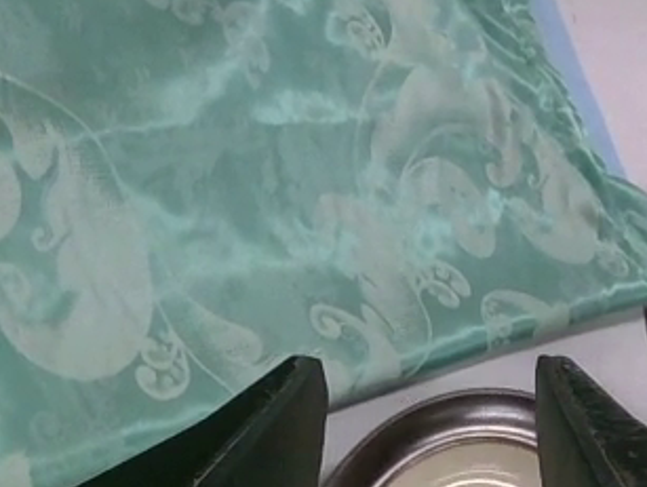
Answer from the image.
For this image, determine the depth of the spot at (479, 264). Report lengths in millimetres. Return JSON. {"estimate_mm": 508}
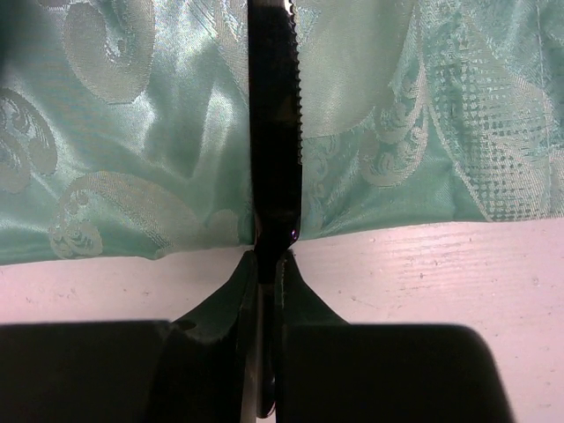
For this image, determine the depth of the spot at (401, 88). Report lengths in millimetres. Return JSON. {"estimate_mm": 108}
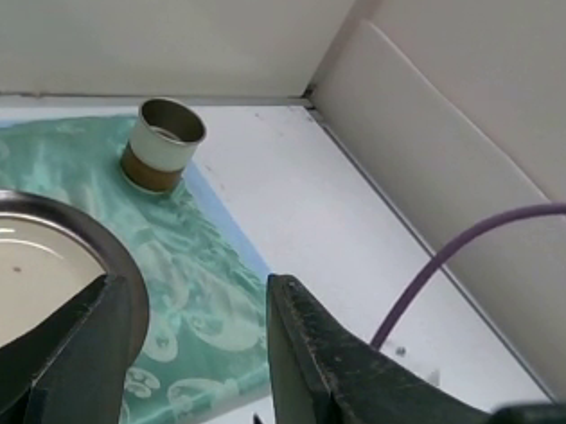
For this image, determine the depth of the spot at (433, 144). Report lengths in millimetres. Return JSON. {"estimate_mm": 1012}
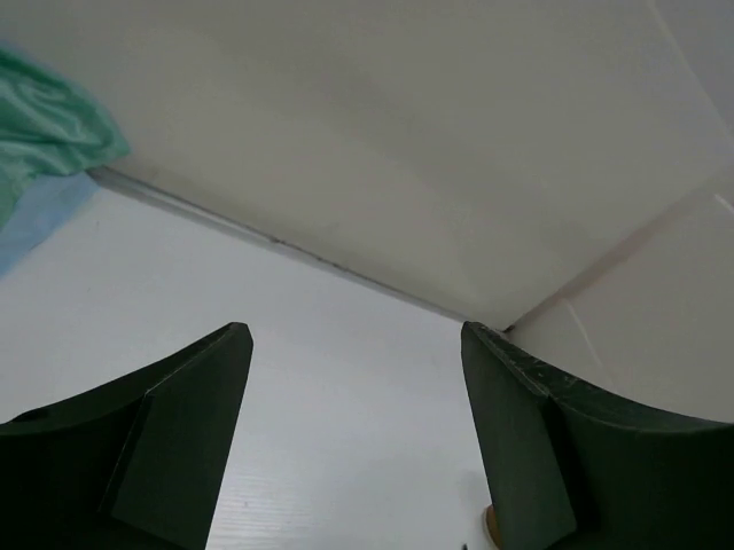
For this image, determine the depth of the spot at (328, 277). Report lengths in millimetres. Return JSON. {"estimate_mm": 717}
